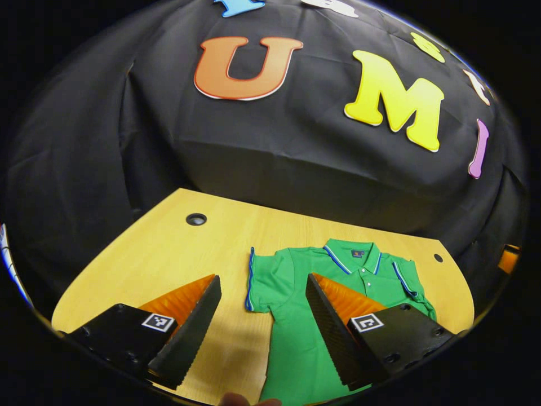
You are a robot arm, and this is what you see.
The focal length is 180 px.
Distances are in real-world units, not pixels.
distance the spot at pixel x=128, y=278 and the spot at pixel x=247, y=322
21.1 centimeters
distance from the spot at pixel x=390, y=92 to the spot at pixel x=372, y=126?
14.8 centimeters
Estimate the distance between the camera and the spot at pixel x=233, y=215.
45.6 centimeters
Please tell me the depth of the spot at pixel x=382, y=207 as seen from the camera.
48.7 centimeters
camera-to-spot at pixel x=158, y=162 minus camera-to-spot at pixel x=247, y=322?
29.5 centimeters
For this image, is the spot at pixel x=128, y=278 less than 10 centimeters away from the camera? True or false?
false
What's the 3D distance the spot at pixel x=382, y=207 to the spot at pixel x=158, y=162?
73.6 centimeters
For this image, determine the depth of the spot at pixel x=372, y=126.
38.6 centimeters
